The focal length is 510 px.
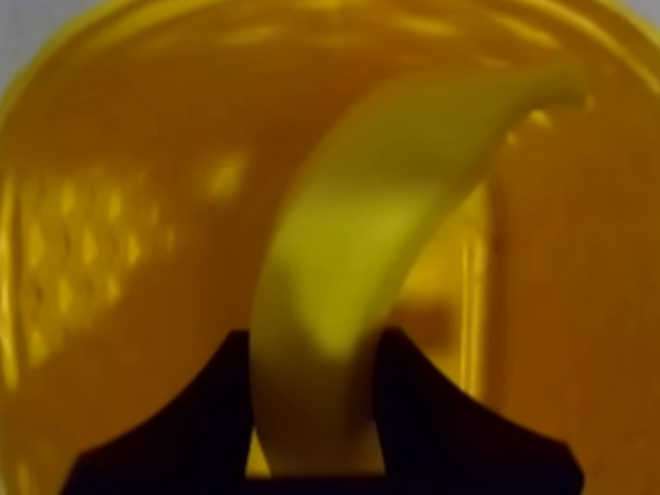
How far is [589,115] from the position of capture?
0.130 m

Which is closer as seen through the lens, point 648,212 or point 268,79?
point 648,212

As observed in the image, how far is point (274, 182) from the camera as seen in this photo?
0.621 ft

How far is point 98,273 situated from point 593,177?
0.535 feet

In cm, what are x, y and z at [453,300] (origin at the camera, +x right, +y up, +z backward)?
(5.2, -2.2, -20.9)

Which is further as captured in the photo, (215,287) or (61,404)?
(215,287)

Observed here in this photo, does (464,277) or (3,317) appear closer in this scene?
(3,317)

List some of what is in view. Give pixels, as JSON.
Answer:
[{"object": "banana", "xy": [378, 263]}]

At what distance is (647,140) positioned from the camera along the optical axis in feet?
0.368

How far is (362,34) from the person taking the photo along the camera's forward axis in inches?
5.19

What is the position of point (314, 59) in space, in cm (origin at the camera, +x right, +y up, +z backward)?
(-0.4, 5.5, -14.2)

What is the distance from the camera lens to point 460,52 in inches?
5.30

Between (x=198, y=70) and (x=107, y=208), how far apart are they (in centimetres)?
5.7

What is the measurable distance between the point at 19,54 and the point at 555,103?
0.258m

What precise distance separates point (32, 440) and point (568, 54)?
189 mm

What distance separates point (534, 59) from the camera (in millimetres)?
126

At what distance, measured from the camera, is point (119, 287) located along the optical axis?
0.170m

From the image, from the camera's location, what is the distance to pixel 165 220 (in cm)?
17.9
